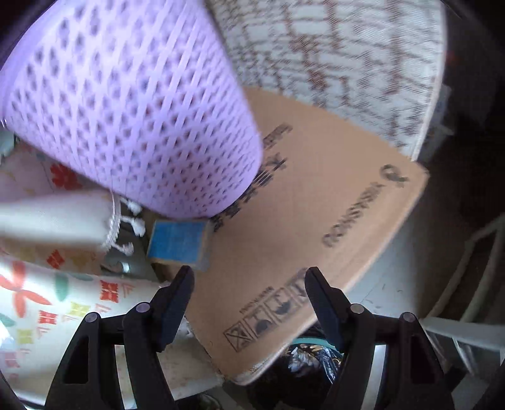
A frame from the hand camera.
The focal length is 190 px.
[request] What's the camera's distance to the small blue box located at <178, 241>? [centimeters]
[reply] approx. 21.6 centimeters
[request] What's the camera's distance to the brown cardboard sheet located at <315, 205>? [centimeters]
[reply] approx. 18.9 centimeters
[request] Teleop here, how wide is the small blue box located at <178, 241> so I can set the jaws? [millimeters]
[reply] approx. 51 millimeters
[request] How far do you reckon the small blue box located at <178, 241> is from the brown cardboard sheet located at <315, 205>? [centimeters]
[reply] approx. 15.9 centimeters
